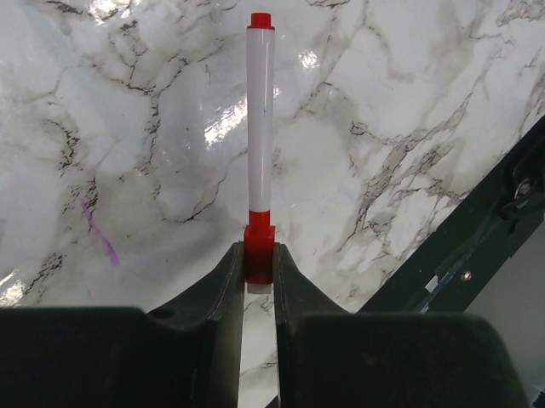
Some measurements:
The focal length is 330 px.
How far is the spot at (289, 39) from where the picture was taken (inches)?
about 6.5 inches
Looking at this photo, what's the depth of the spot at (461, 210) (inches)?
about 11.3 inches
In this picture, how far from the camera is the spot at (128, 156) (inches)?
about 5.6 inches
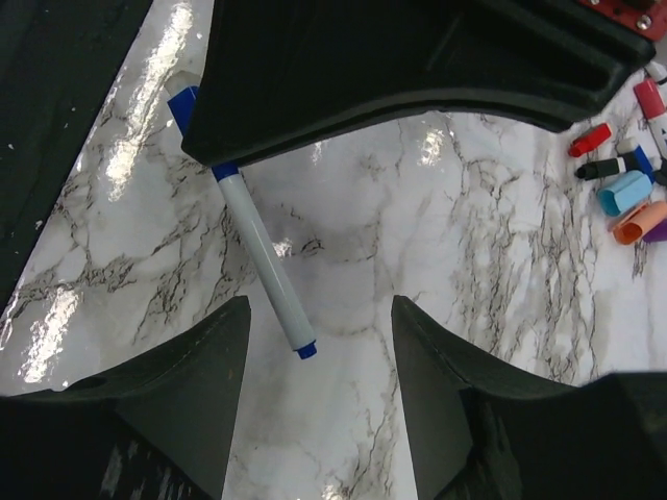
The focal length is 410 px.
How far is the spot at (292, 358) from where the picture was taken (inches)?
about 8.7 inches
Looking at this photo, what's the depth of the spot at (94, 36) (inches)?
about 7.8 inches
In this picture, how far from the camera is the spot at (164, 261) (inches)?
about 8.0 inches
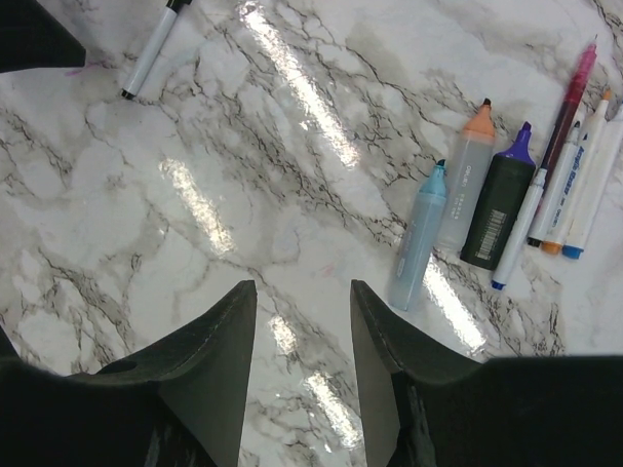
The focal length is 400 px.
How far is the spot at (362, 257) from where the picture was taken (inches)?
about 11.2 inches
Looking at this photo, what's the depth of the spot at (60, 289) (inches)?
about 12.2 inches
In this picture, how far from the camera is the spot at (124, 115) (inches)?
about 11.9 inches
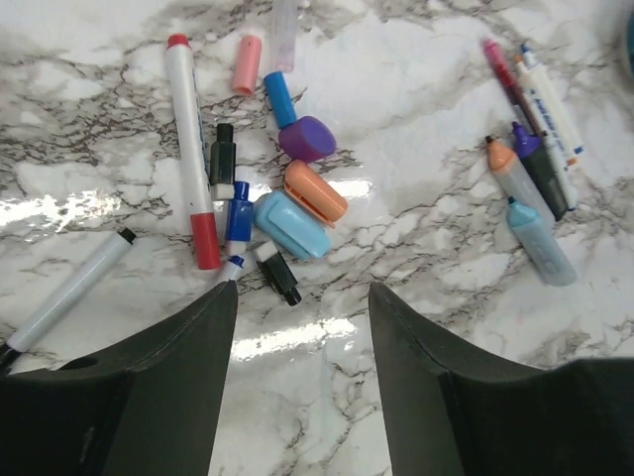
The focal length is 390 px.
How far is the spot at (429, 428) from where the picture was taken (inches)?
about 2.8 inches
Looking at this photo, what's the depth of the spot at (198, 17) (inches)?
about 8.3 inches
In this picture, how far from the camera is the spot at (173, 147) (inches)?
about 8.2 inches
